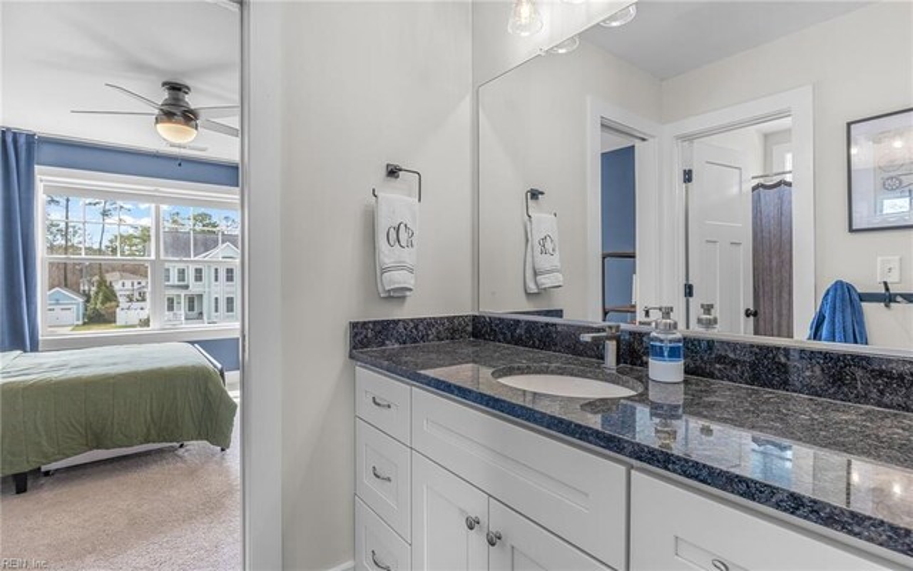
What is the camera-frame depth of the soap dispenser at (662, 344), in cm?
111.7
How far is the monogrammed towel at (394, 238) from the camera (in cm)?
162.7
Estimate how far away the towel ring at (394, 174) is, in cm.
168.8
